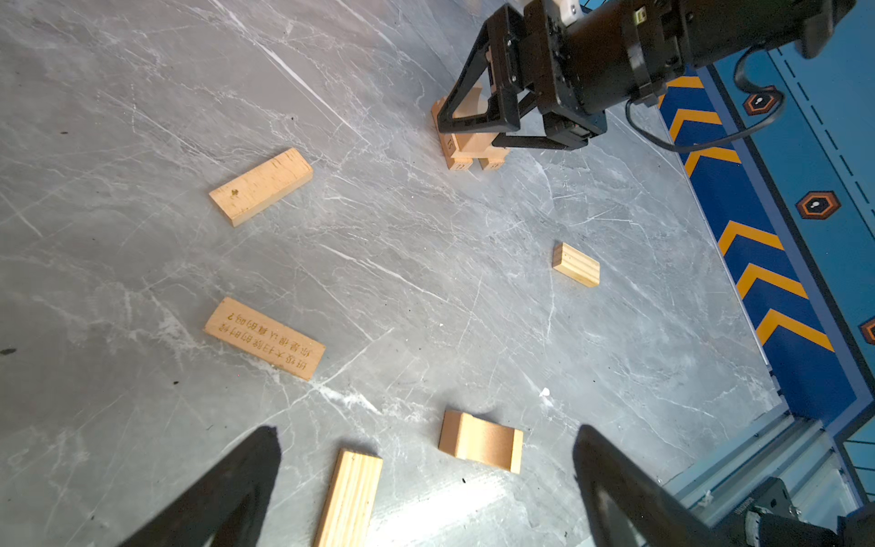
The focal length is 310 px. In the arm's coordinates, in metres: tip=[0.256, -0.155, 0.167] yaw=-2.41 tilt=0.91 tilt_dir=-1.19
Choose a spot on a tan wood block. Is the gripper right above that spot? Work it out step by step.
Tan wood block: pixel (238, 325)
Spot straight below the gripper: (338, 415)
Offset right in the image ≈ -0.073 m
Offset up in the image ≈ 0.055 m
Image right, in the arm's axes = (cos(yaw), sin(yaw)) = (cos(-2.41), sin(-2.41)) = (-0.744, -0.668)
Image up, in the arm's axes = (-sin(yaw), cos(yaw)) = (0.668, -0.744)
Move = offset right * image right + offset up * image up = -0.073 * (-0.744, -0.668) + 0.055 * (0.668, -0.744) = (0.091, 0.008) m
New position = tip + move = (0.256, -0.155) + (0.091, 0.008) = (0.347, -0.147) m
Length of the move = sqrt(0.091^2 + 0.008^2) = 0.091 m
Lined up (within 0.02 m)? 0.091 >= 0.02, so no
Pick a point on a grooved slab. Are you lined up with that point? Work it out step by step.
Grooved slab: pixel (347, 508)
Spot straight below the gripper: (338, 415)
Offset right in the image ≈ 0.009 m
Offset up in the image ≈ -0.051 m
Image right, in the arm's axes = (cos(yaw), sin(yaw)) = (cos(-2.41), sin(-2.41)) = (-0.744, -0.668)
Image up, in the arm's axes = (-sin(yaw), cos(yaw)) = (0.668, -0.744)
Move = offset right * image right + offset up * image up = 0.009 * (-0.744, -0.668) + (-0.051) * (0.668, -0.744) = (-0.041, 0.032) m
New position = tip + move = (0.256, -0.155) + (-0.041, 0.032) = (0.215, -0.123) m
Length of the move = sqrt((-0.041)^2 + 0.032^2) = 0.052 m
Lined up (within 0.02 m)? 0.052 >= 0.02, so no
